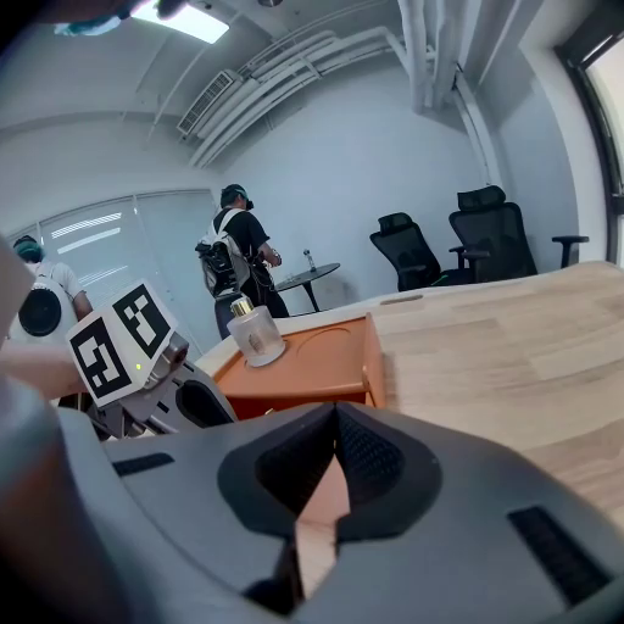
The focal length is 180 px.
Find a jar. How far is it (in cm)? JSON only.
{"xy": [256, 333], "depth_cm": 25.2}
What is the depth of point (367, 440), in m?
0.079
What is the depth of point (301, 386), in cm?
19.3
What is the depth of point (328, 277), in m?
2.256
